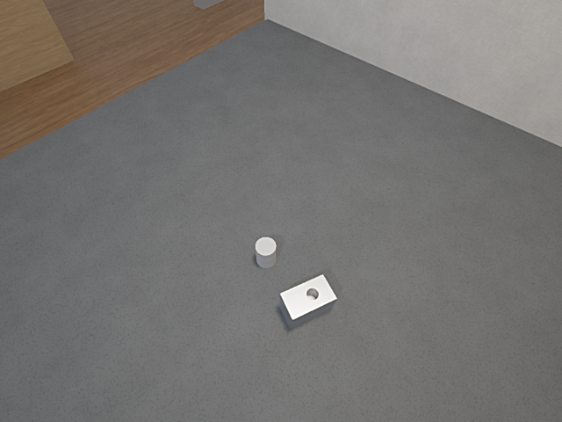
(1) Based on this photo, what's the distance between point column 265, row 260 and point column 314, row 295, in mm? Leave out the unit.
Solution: 87
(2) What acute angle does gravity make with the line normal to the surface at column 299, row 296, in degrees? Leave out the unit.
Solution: 0
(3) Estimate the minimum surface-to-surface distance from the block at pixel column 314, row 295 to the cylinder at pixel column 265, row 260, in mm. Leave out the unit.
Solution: 60
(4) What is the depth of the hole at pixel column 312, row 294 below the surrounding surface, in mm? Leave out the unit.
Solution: 28
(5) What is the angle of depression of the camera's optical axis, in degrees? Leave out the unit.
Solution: 55
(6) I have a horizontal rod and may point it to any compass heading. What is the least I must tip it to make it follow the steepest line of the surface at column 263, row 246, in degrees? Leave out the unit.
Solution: 0
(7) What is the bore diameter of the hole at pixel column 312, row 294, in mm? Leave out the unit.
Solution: 17
